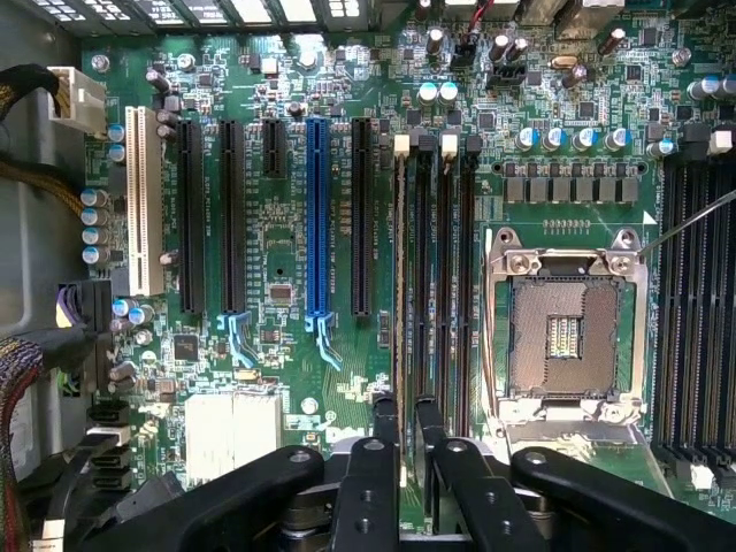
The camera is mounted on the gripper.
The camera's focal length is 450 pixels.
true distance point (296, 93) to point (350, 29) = 3.9 centimeters.
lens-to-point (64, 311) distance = 18.7 centimeters.
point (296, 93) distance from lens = 21.2 centimeters.
